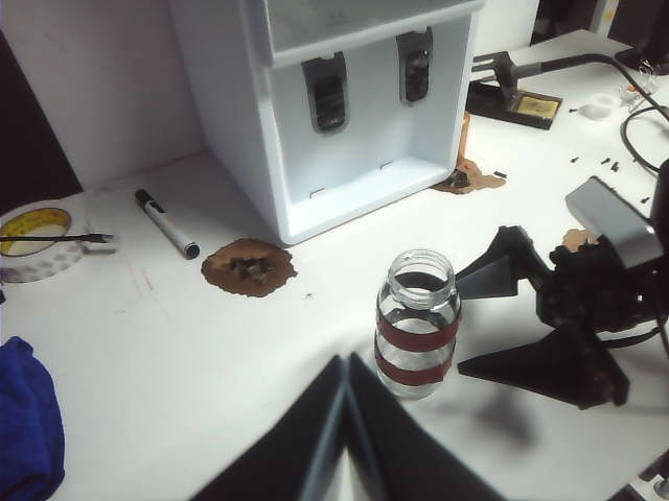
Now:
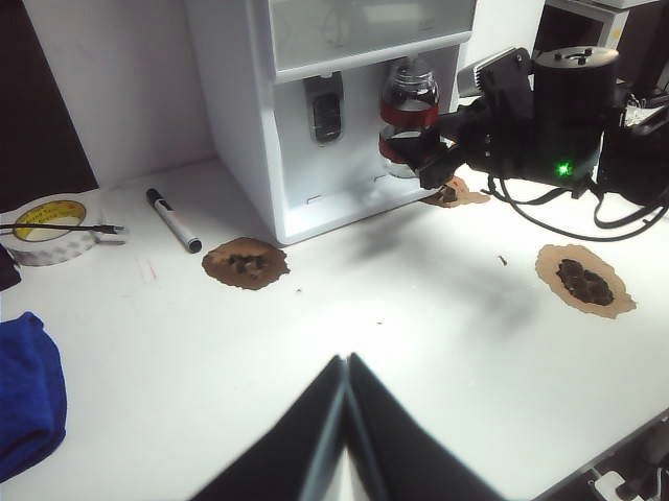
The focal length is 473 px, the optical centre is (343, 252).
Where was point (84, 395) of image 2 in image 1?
[82, 426]
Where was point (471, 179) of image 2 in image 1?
[483, 160]
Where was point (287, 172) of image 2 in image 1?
[288, 165]
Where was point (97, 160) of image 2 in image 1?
[79, 161]
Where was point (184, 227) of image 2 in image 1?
[179, 230]
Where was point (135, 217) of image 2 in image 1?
[125, 222]
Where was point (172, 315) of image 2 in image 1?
[173, 330]
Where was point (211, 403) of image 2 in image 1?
[223, 428]
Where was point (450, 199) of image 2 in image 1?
[462, 185]
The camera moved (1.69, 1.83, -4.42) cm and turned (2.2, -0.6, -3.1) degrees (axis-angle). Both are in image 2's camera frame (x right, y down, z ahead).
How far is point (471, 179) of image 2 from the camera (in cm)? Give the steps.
Match in image 1: (483, 160)
Lens distortion: small
Corrected for the turn = (483, 160) rotated by (-2.2, 0.6, 3.1) degrees = (492, 186)
Shift in x = 492 - 471 = 21 px
Pixels from centre = 492 - 343 = 149 px
Depth = (focal length · move right - pixels from centre · move ahead) / shift = (473 · 1.69 - 149 · (-4.42)) / 21 = (799.37 - (-658.58)) / 21 = 1457.95 / 21 = 69.4 cm
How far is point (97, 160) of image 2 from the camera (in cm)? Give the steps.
Match in image 1: (79, 161)
Lens distortion: small
Corrected for the turn = (79, 161) rotated by (-2.2, 0.6, 3.1) degrees = (92, 166)
Shift in y = 166 - 160 = 6 px, too small to triangulate
Estimated depth ≈ 68.7 cm
